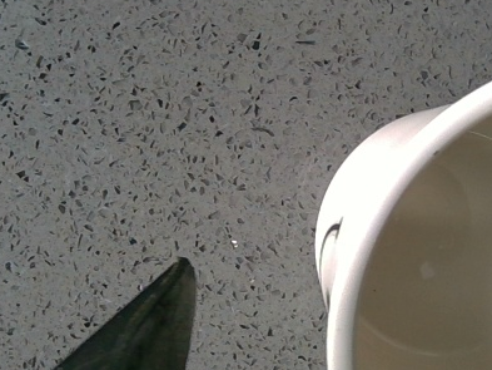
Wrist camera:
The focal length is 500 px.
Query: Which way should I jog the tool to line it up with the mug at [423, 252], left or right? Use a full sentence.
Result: From the hand's current position, the mug at [423, 252] is to the right.
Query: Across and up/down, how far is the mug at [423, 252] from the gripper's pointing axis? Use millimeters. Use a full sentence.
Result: In the end effector's frame, pointing the fingers straight at the mug at [423, 252] calls for a shift of 30 mm right and 35 mm down.
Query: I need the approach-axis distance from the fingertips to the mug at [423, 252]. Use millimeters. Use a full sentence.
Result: The mug at [423, 252] lies ahead of the gripper tips, along the gripper axis, by 50 mm.
